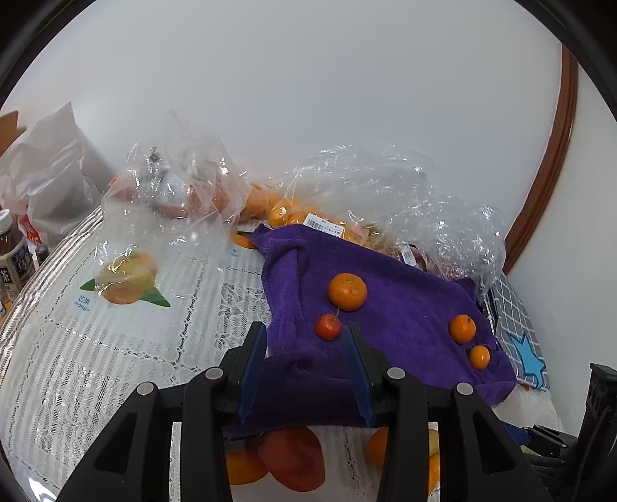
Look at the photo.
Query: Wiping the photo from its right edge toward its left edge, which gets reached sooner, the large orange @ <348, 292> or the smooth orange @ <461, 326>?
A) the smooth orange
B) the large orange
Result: A) the smooth orange
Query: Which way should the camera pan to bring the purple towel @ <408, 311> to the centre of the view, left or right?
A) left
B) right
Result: B) right
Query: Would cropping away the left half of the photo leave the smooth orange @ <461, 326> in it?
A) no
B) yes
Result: B) yes
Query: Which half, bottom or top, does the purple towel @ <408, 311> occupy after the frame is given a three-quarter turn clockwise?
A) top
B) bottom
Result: A) top
